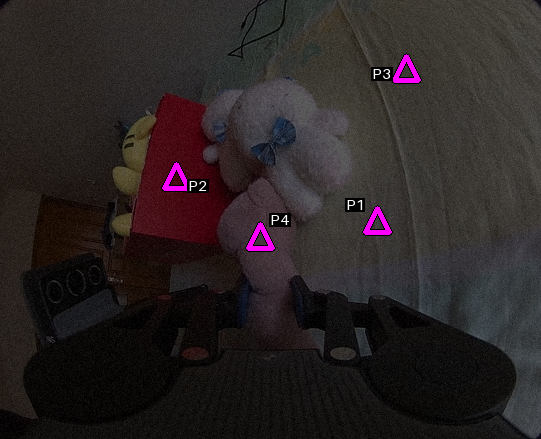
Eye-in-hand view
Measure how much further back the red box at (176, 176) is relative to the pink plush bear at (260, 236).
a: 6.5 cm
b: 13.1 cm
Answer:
b
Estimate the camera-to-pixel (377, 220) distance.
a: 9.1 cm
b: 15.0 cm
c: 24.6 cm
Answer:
b
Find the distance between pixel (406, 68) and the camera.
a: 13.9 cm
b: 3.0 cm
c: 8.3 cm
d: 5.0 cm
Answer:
a
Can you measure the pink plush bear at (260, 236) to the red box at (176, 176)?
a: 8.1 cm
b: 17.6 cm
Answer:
b
